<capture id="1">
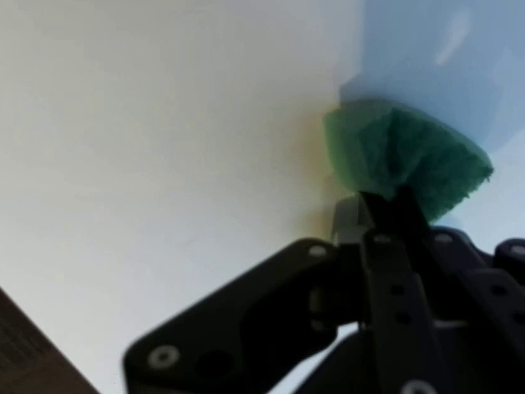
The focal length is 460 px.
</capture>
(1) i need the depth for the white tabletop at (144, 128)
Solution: 163 mm
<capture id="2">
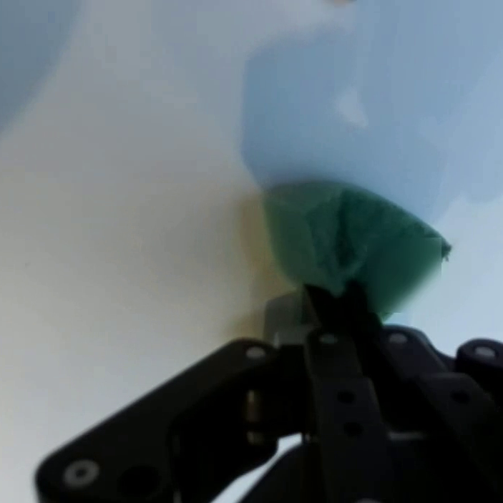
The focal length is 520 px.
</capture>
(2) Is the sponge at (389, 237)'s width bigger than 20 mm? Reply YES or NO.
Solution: YES
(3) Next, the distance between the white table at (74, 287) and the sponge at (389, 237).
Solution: 98 mm
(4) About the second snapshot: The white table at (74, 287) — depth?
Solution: 164 mm
